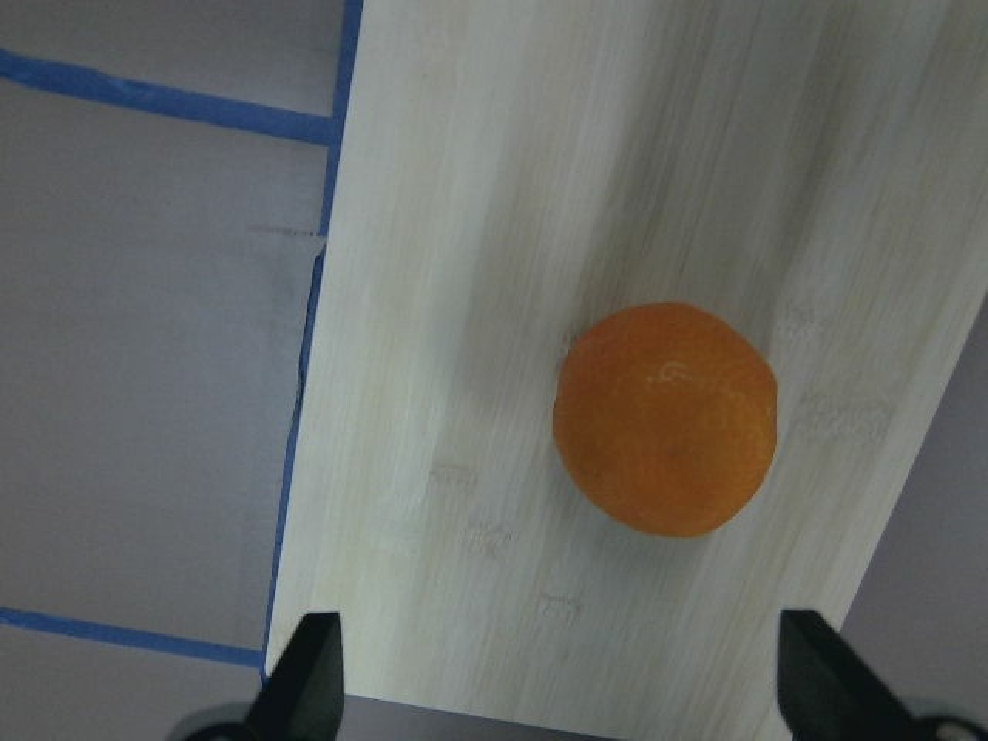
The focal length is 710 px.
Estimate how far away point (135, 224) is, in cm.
25.1
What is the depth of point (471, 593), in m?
0.290
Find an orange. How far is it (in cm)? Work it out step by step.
Pixel: (664, 412)
Endpoints: (553, 419), (774, 419)
Size in the image = 774 - 553 = 221 px
Actual size ≈ 6.3 cm
Depth = focal length × actual size / size in the image = 710 × 6.3 / 221 = 20.2 cm
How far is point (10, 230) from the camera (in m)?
0.251
